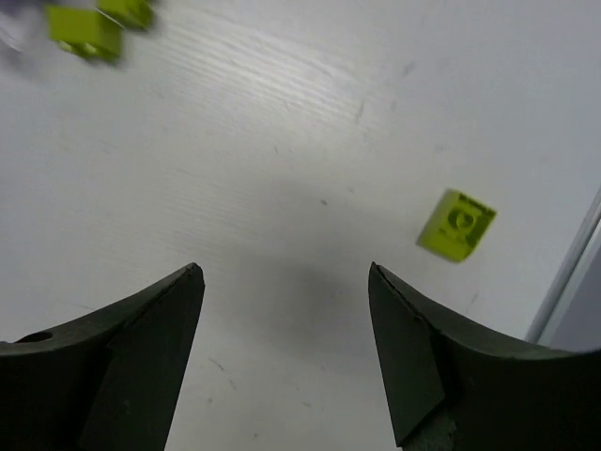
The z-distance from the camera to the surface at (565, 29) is 25 centimetres.
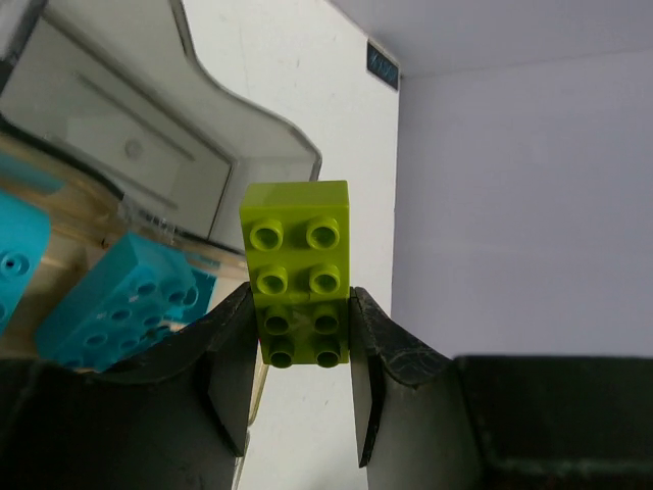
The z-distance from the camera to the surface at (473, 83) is 56 centimetres.
